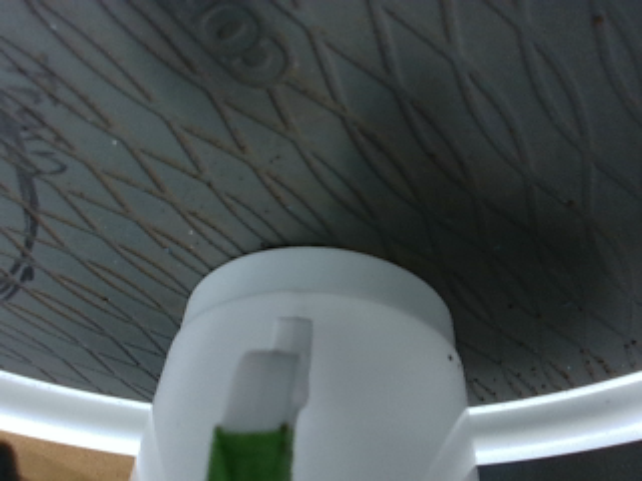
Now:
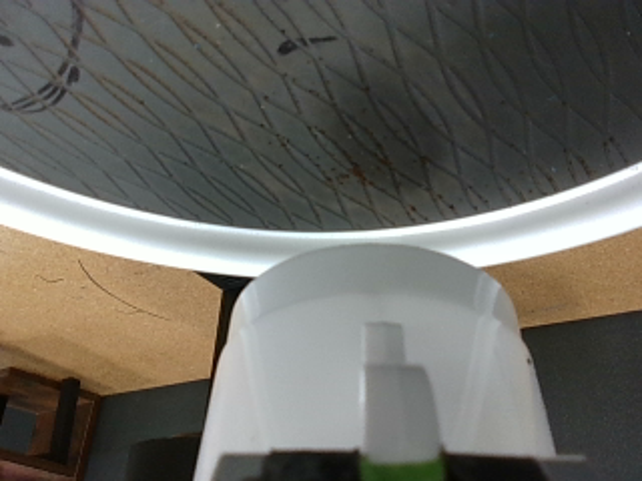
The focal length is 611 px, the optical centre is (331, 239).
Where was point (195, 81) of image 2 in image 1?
[166, 280]
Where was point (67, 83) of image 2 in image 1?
[20, 281]
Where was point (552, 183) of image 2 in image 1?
[567, 379]
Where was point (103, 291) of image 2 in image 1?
hidden
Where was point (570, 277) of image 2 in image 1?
hidden
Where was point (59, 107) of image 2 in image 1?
[12, 302]
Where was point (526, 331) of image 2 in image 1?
hidden
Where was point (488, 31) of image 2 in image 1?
[494, 243]
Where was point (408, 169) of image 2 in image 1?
hidden
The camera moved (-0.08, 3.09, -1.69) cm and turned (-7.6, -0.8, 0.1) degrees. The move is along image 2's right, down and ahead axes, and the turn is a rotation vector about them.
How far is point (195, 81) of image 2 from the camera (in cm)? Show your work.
In image 1: (166, 280)
Lens distortion: small
With the camera's turn undone = (166, 280) rotated by (7.6, 0.8, -0.1) degrees = (175, 199)
Disparity in y = 199 - 81 = 118 px
Pixels from centre = 199 - 239 = -40 px
Depth = (focal length * move down - pixels from centre * move ahead) / disparity = (611 * 3.09 - (-40) * (-1.69)) / 118 = (1887.99 - 67.6) / 118 = 1820.39 / 118 = 15.4 cm
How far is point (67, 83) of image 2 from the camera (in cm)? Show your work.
In image 1: (20, 281)
Lens distortion: small
With the camera's turn undone = (20, 281) rotated by (7.6, 0.8, -0.1) degrees = (31, 200)
Disparity in y = 200 - 83 = 117 px
Pixels from centre = 200 - 239 = -39 px
Depth = (focal length * move down - pixels from centre * move ahead) / disparity = (611 * 3.09 - (-39) * (-1.69)) / 117 = (1887.99 - 65.91) / 117 = 1822.08 / 117 = 15.6 cm
